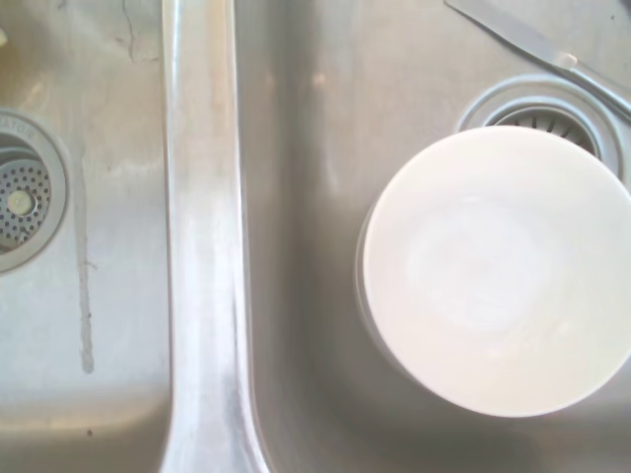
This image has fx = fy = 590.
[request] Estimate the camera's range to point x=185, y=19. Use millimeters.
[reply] 229 mm.
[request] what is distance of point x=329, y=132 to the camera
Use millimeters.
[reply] Close to 391 mm.
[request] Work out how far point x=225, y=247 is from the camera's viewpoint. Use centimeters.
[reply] 22.5 cm from the camera.
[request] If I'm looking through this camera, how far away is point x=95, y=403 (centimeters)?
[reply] Depth: 39.7 cm.
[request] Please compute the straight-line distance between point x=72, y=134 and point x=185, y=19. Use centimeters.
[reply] They're about 21.5 cm apart.
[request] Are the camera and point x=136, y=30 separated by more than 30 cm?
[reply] yes
